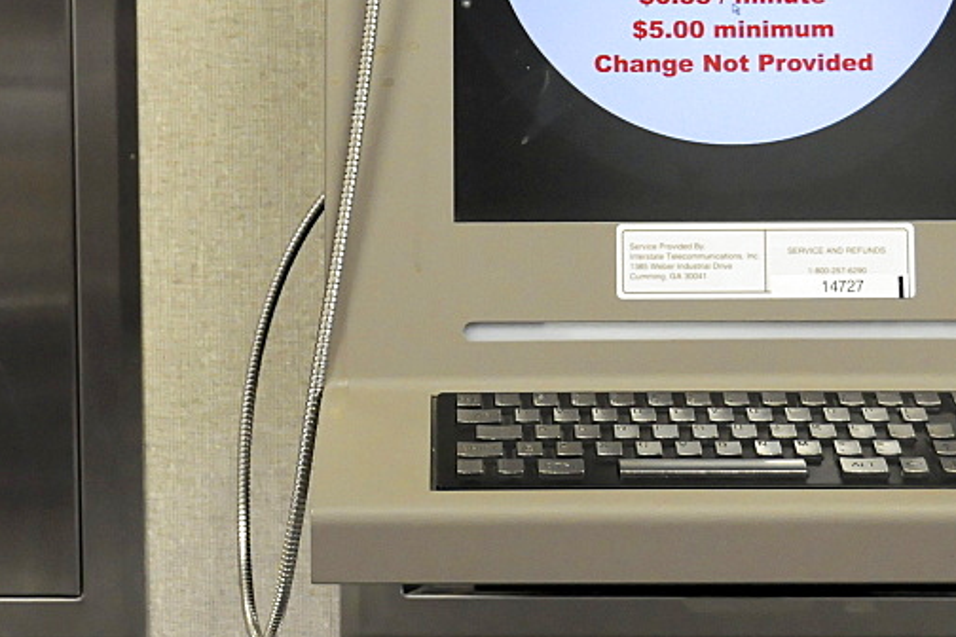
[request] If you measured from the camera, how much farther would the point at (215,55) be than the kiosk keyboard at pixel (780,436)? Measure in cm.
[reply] 28.6 cm
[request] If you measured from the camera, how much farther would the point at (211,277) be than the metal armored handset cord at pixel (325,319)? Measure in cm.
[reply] 22.6 cm
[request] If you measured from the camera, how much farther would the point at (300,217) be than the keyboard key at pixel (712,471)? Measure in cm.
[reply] 31.8 cm
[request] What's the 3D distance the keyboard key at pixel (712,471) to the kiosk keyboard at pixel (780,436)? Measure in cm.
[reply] 4.9 cm
